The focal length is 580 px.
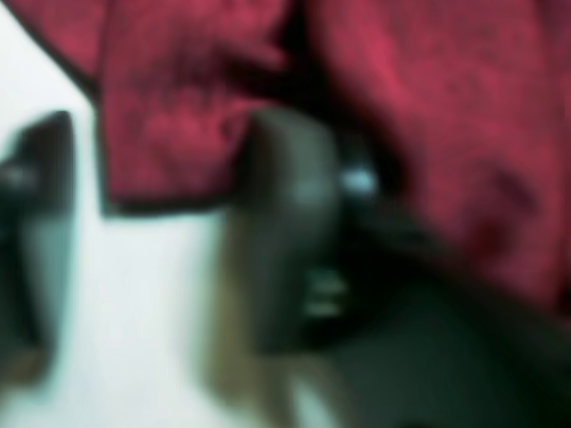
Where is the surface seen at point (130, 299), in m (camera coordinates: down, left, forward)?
(0.017, 0.031, 0.111)

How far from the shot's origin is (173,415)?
0.367 feet

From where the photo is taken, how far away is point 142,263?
0.367 ft

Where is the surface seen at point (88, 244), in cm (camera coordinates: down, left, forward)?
(0.6, 3.9, 11.0)

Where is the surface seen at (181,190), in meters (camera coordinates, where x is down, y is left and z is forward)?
(-0.005, 0.021, 0.111)

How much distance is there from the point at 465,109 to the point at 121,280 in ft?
0.224

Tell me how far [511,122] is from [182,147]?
0.056m

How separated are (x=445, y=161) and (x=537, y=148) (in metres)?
0.014

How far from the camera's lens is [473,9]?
9.8 cm

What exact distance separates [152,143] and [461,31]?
57 millimetres

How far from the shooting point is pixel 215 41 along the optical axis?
0.356ft

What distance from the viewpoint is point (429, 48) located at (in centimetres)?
9.7

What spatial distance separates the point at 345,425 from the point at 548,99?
0.069 metres

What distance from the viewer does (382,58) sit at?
0.097 metres

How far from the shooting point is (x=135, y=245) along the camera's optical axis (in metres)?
0.112

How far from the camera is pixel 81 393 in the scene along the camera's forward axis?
108 millimetres

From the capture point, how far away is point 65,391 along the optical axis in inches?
4.22

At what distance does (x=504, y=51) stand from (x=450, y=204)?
0.085 feet
